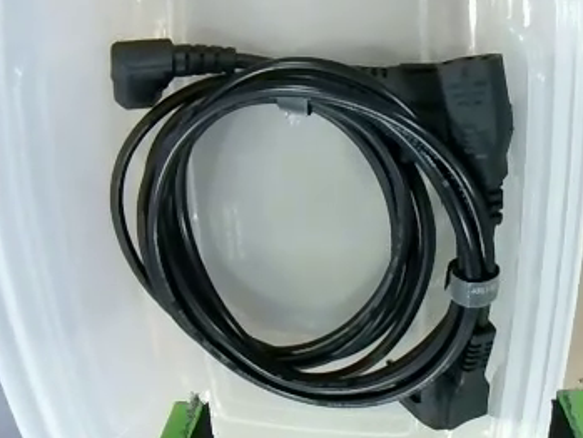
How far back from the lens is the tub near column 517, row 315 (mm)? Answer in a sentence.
The estimated depth of the tub near column 517, row 315 from the camera is 181 mm.
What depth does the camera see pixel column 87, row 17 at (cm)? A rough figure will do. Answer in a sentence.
Measured from the camera, pixel column 87, row 17 is 25 cm away.
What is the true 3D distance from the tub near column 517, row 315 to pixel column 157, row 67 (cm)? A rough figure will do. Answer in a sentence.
The tub near column 517, row 315 and pixel column 157, row 67 are 16 cm apart.
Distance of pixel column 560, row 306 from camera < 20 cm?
Yep
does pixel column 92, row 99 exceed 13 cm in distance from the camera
Yep
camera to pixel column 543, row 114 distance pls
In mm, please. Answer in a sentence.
The estimated depth of pixel column 543, row 114 from the camera is 155 mm.
